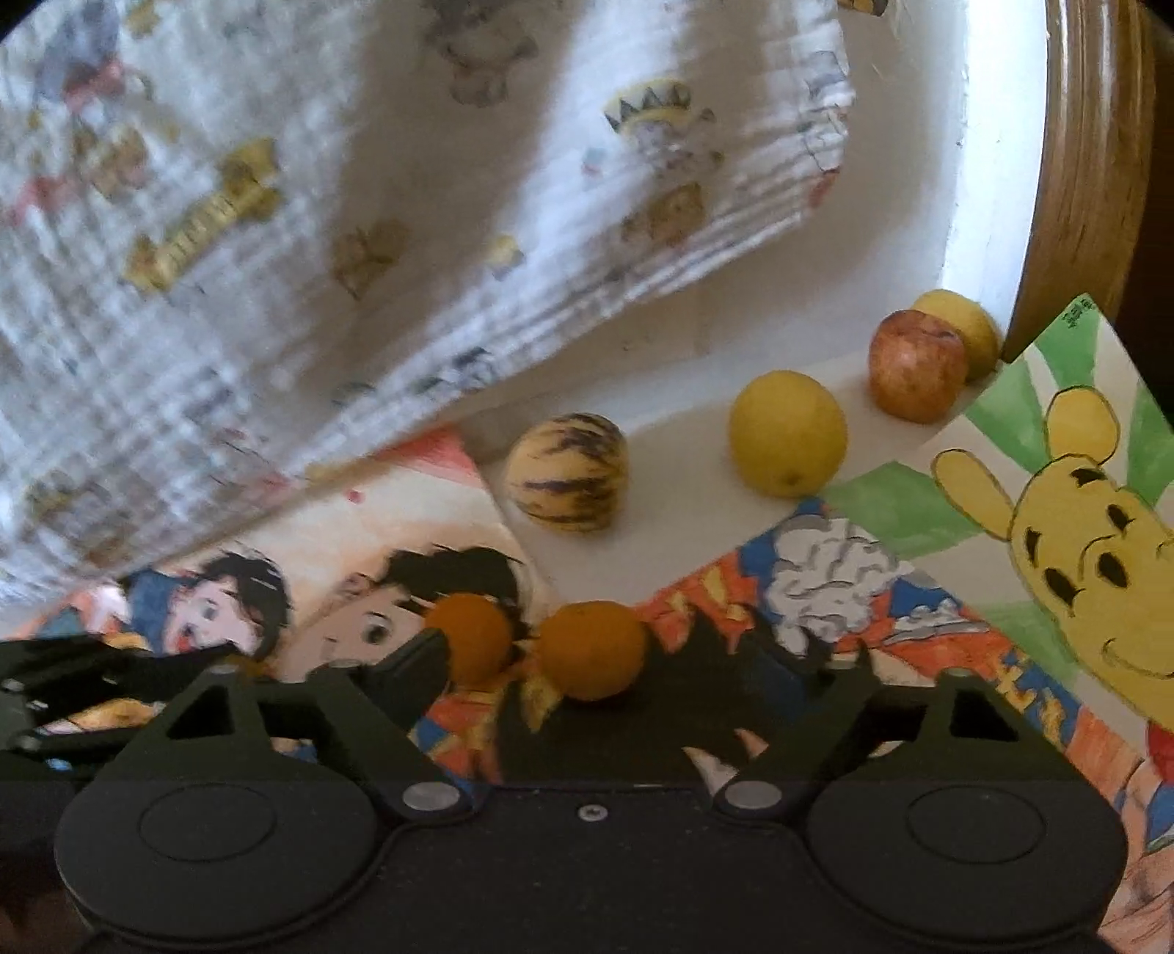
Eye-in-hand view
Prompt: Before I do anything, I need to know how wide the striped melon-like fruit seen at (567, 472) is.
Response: About 5.4 centimetres

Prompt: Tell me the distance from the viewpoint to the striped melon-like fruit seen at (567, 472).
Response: About 21.8 centimetres

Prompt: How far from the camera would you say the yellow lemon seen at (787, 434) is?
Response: About 22.6 centimetres

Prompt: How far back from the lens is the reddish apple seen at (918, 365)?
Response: About 26.0 centimetres

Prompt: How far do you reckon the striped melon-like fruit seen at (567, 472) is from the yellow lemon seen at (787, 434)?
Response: About 9.6 centimetres

